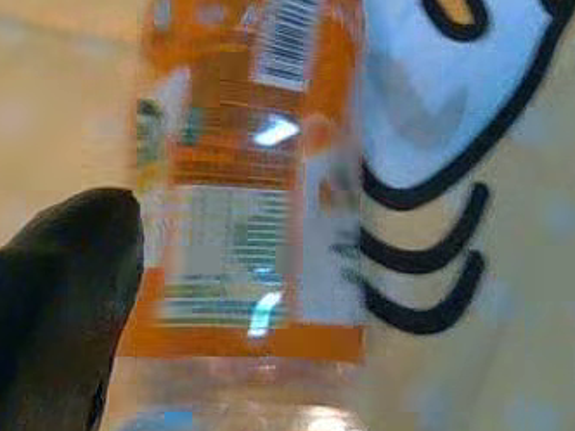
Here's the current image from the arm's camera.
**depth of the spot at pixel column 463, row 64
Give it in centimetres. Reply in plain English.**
The z-distance from the camera to the spot at pixel column 463, row 64 is 19.8 centimetres.

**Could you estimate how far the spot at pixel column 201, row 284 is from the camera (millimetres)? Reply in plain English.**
The estimated depth of the spot at pixel column 201, row 284 from the camera is 155 millimetres.

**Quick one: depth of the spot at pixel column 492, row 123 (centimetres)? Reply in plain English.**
From the viewpoint of this photo, the spot at pixel column 492, row 123 is 19.3 centimetres away.

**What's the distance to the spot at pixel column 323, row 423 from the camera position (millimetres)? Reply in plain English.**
The camera sees the spot at pixel column 323, row 423 at a depth of 164 millimetres.

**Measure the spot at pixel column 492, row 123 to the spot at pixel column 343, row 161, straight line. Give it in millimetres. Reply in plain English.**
The Euclidean distance from the spot at pixel column 492, row 123 to the spot at pixel column 343, row 161 measures 47 millimetres.

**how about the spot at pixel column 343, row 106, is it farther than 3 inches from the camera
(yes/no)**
yes

